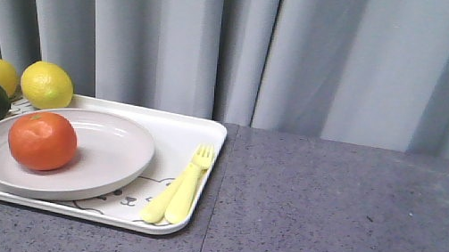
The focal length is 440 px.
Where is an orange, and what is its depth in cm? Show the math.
Pixel: (42, 137)
Edges: (9, 145), (76, 137)
Size in the image = √((76 − 9)² + (145 − 137)²) = 67 px
Actual size ≈ 6.9 cm
Distance = focal length × actual size / size in the image = 440 × 6.9 / 67 = 45.3 cm
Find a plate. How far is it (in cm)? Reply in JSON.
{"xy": [115, 146], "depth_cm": 56.0}
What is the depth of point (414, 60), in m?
0.581
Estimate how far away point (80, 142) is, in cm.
56.4
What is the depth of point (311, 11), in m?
0.570
